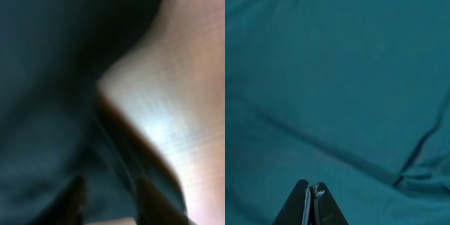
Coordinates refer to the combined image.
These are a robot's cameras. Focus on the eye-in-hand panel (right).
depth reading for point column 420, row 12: 38.6 cm
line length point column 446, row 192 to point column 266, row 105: 31.2 cm
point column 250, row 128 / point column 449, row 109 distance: 31.0 cm
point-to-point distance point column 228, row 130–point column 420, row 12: 33.6 cm
